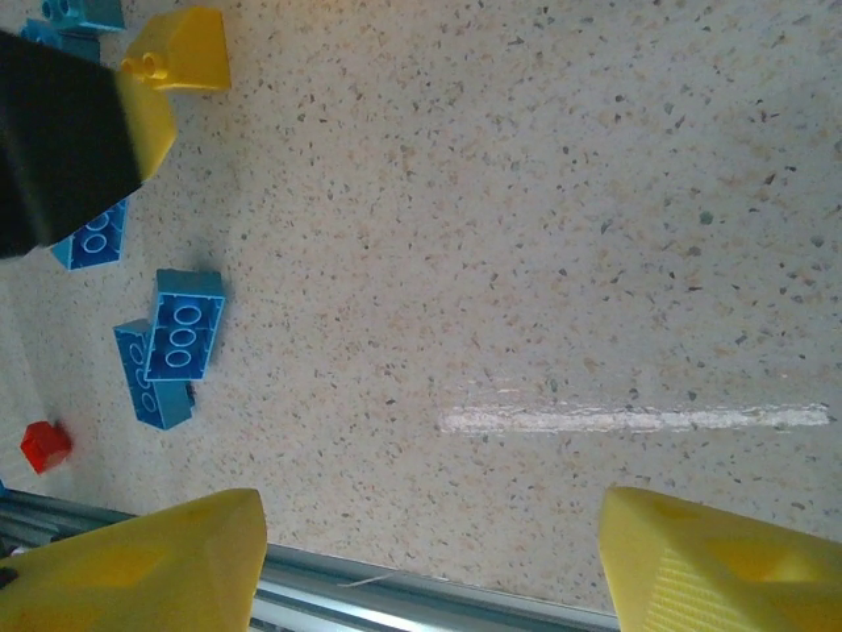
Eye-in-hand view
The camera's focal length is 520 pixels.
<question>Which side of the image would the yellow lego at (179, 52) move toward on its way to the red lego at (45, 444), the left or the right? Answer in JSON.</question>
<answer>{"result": "left"}</answer>
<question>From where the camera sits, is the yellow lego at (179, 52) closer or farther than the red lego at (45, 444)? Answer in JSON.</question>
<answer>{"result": "closer"}</answer>
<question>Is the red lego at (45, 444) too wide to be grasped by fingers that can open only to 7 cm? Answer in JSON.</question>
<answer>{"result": false}</answer>
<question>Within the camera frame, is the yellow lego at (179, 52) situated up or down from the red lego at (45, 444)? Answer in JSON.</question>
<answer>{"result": "up"}</answer>
